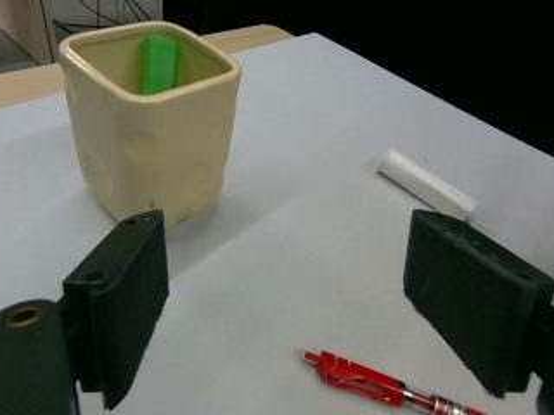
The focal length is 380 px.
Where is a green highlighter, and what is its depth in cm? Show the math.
Position in the image: (158, 71)
Edges: (140, 64), (176, 66)
Size in pixels = √((176 - 140)² + (66 - 64)²) = 36 px
True size ≈ 2.4 cm
Distance from the camera = focal length · true size / size in pixels = 380 · 2.4 / 36 = 25.3 cm
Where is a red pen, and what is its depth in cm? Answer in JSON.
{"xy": [341, 372], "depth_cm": 21.2}
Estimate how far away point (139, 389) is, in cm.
19.5
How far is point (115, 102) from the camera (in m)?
0.19
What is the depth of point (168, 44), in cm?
24.4
